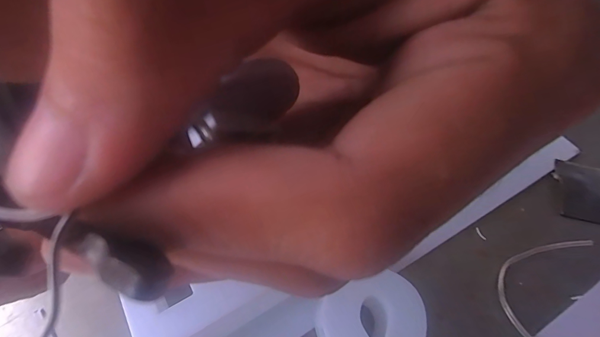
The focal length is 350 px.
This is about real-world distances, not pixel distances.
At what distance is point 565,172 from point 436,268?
0.15 metres

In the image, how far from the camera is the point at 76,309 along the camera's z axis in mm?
247

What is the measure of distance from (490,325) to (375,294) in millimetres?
107

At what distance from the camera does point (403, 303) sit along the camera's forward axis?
22.5 centimetres

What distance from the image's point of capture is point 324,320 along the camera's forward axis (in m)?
0.23

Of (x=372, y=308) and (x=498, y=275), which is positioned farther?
(x=498, y=275)

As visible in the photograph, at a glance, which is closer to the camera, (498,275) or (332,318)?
(332,318)

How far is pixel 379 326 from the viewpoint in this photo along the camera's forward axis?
0.22m

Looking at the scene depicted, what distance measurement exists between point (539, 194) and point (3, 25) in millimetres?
377

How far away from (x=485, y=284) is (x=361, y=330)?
0.398 ft

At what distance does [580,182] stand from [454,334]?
0.570 ft

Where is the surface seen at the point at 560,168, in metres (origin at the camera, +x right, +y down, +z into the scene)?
(0.231, 0.001, 0.338)

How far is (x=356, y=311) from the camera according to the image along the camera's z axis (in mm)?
223

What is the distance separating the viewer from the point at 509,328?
265 mm

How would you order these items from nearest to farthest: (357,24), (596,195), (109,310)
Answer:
(357,24) → (109,310) → (596,195)

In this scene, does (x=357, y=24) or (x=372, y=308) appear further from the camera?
(x=372, y=308)

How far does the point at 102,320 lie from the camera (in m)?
0.25

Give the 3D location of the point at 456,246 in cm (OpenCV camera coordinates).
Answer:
(12.7, 6.4, 29.9)

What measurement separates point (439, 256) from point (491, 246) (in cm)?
4.2

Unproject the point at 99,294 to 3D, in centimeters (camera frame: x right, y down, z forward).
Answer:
(-15.2, 9.5, 25.4)

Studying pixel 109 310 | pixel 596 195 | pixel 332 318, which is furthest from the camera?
pixel 596 195

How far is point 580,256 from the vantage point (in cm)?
30.1

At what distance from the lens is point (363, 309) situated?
22.4 centimetres
